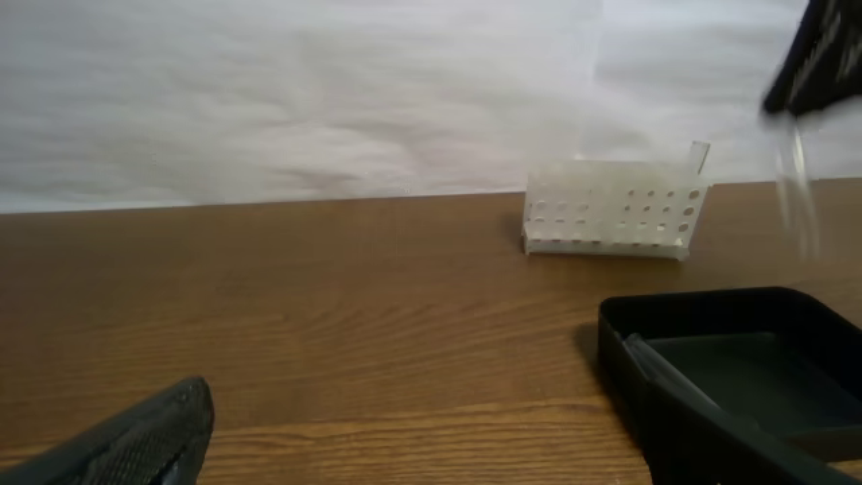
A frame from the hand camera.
How far does the TCP still need to travel forward to reach the level of the rack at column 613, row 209? [mm] Answer in a sentence.

Looking down the gripper's axis, the fingertips are behind the rack by 379 mm.

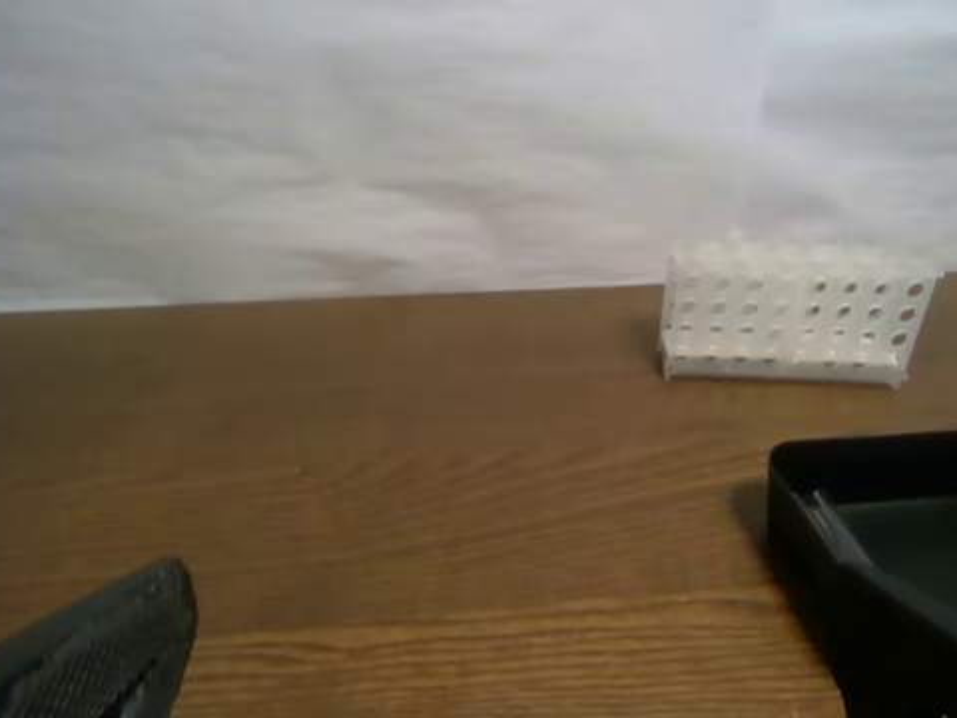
How far does the TCP still need to travel forward to reach the level of the rack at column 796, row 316? [mm] Answer in a sentence.

Looking down the gripper's axis, the fingertips are behind the rack by 378 mm.

